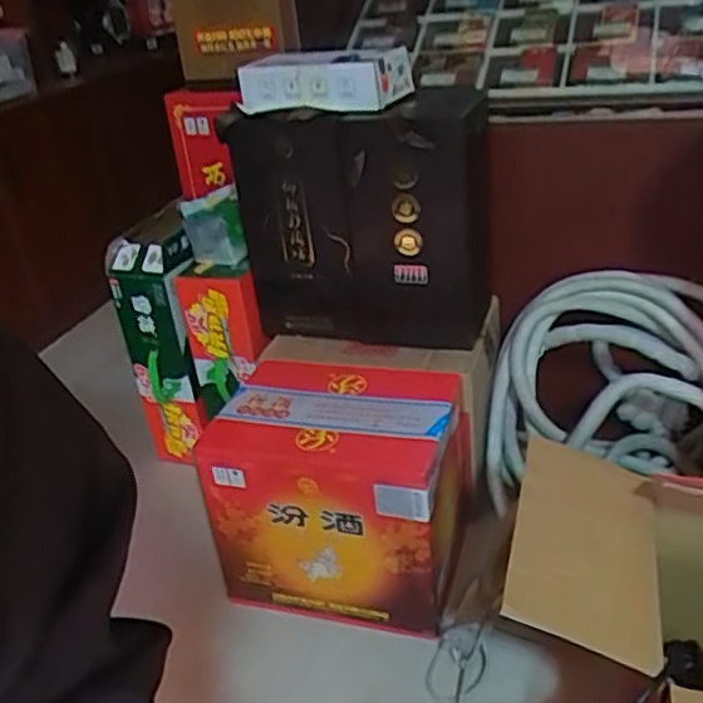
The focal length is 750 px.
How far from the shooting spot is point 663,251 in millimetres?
1092

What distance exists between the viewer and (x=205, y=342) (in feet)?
4.074

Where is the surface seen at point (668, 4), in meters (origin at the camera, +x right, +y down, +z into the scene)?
(0.464, -0.508, 1.104)

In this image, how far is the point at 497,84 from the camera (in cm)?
108.8

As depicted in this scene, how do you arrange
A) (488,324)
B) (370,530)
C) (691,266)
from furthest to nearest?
(488,324) → (691,266) → (370,530)

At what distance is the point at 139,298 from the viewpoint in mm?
1237

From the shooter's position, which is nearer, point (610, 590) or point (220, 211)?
point (610, 590)

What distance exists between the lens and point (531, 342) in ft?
3.805

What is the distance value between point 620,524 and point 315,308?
0.645 metres

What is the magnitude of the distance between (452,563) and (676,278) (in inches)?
21.56

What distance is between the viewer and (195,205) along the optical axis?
121.3 cm

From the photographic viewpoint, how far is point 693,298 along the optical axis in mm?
1143

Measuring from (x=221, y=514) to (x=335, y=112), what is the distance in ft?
1.866

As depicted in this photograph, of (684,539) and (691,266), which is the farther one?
(691,266)

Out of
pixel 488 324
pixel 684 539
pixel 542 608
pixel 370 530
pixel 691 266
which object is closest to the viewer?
pixel 542 608

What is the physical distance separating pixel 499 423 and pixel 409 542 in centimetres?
31.3

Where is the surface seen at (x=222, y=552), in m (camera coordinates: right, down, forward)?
(-0.185, 0.289, 1.082)

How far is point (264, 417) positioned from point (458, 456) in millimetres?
311

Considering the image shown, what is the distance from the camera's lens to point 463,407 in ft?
3.658

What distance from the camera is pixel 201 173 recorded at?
4.481ft

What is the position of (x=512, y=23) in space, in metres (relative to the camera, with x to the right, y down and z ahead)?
(0.237, -0.482, 1.108)

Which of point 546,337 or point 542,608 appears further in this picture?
point 546,337

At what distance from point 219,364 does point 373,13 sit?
66.3 cm
